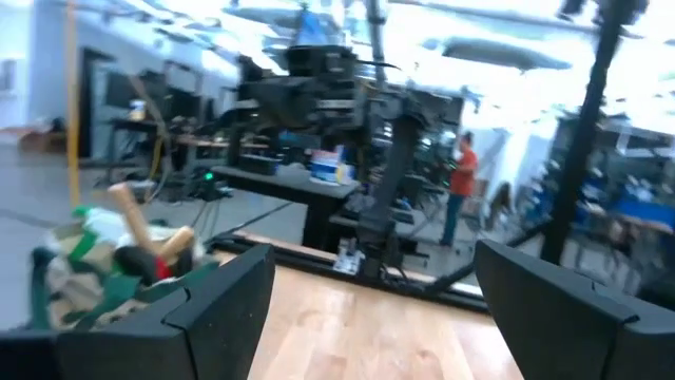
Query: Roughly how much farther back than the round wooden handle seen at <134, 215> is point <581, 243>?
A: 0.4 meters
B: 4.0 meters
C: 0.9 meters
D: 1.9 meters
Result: B: 4.0 meters
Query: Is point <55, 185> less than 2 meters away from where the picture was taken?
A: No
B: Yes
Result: A: No
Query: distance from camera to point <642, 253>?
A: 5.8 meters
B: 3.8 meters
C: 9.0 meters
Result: B: 3.8 meters
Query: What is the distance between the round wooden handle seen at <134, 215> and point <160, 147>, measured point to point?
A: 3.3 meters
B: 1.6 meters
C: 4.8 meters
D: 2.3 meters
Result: C: 4.8 meters
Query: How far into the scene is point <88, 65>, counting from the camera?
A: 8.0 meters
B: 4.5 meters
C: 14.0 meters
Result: B: 4.5 meters
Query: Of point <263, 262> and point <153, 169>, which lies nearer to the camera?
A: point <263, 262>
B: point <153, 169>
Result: A: point <263, 262>
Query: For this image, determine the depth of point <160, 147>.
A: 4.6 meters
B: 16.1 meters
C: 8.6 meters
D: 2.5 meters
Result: A: 4.6 meters
